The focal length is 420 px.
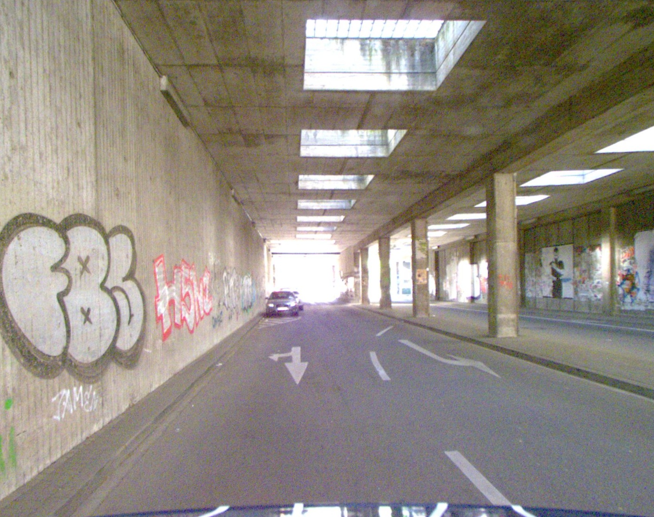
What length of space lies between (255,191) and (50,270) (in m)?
11.5

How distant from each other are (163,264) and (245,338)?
7.46 m

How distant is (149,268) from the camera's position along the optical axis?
6094 millimetres

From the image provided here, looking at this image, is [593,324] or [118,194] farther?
[593,324]

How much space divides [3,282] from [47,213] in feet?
2.72

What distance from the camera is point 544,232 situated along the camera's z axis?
23789 mm

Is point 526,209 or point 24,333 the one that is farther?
point 526,209

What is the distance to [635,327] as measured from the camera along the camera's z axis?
15.7 metres

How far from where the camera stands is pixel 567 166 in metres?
12.8

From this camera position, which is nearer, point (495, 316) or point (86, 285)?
point (86, 285)

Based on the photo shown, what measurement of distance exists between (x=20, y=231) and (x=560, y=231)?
23879 millimetres

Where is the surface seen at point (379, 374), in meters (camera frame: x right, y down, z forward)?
(0.95, 2.18, 7.88)

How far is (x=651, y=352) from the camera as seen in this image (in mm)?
9772

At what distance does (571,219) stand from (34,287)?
22843 millimetres

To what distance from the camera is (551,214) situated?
2263 centimetres

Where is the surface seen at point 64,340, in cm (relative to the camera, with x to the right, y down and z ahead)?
(-246, 76, 374)

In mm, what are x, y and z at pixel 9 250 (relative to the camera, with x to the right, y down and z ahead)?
(-2395, -58, 3035)

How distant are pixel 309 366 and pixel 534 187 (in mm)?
11144

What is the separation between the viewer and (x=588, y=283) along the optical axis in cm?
2028

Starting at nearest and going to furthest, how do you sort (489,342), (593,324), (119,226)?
(119,226) → (489,342) → (593,324)

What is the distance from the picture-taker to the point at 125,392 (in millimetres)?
4977

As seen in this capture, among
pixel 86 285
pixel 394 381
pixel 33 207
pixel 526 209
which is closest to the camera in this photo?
pixel 33 207

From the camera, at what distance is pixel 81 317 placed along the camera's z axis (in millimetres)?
4029
